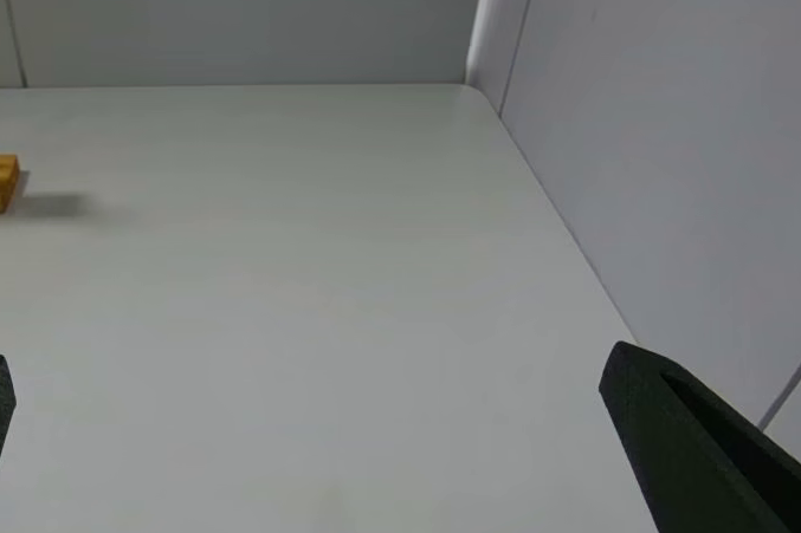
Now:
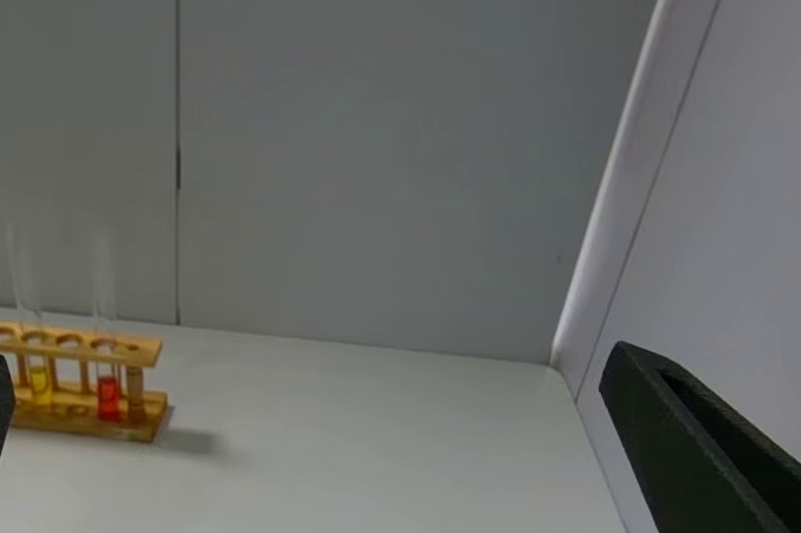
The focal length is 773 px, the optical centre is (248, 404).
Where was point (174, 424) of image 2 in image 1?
[29, 191]
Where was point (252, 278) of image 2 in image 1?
[105, 14]
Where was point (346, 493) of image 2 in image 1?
[246, 239]
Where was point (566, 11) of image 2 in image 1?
out of view
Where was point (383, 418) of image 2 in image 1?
[282, 159]
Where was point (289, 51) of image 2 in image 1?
out of view
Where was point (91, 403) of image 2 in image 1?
out of view
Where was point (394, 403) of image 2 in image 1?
[293, 143]
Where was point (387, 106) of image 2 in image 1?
out of view
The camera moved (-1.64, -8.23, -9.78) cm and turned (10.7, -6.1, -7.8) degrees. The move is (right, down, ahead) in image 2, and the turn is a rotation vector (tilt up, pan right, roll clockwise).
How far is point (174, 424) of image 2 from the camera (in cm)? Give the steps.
Match in image 1: (29, 191)
Lens distortion: small
With the camera's turn undone = (29, 191) rotated by (-10.7, 6.1, 7.8) degrees = (141, 323)
Disparity in y = 323 - 424 = -101 px
Pixels from centre = 323 - 404 = -81 px
Depth = (focal length * move down - pixels from centre * move ahead) / disparity = (773 * (-8.23) - (-81) * (-9.78)) / (-101) = (-6361.79 - 792.18) / (-101) = -7153.97 / (-101) = 70.8 cm
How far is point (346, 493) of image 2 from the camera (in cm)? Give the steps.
Match in image 1: (246, 239)
Lens distortion: small
With the camera's turn undone = (246, 239) rotated by (-10.7, 6.1, 7.8) degrees = (340, 392)
Disparity in y = 392 - 493 = -101 px
Pixels from centre = 392 - 404 = -12 px
Depth = (focal length * move down - pixels from centre * move ahead) / disparity = (773 * (-8.23) - (-12) * (-9.78)) / (-101) = (-6361.79 - 117.36) / (-101) = -6479.15 / (-101) = 64.1 cm
